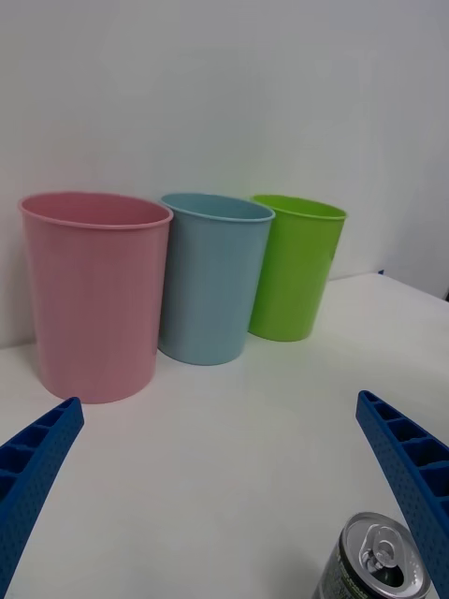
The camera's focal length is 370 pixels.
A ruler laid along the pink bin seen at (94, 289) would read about 27 cm.
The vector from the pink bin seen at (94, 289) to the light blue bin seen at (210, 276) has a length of 16 cm.
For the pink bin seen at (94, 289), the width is 15 cm.
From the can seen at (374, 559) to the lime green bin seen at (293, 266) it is 42 cm.
